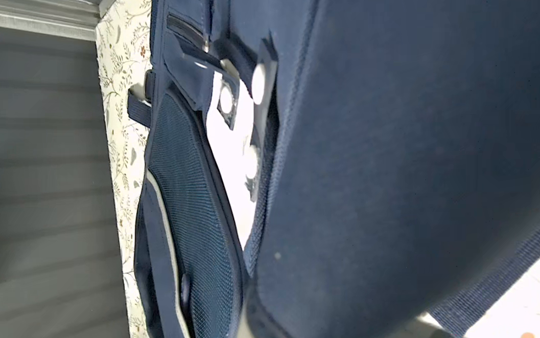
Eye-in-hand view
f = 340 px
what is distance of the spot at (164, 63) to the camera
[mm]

295 millimeters.

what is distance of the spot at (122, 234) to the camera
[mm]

599 millimeters.

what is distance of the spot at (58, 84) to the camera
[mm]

587 millimeters.

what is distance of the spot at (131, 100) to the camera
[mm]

454 millimeters.

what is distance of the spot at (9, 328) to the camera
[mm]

518 millimeters.

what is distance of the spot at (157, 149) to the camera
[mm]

312 millimeters.

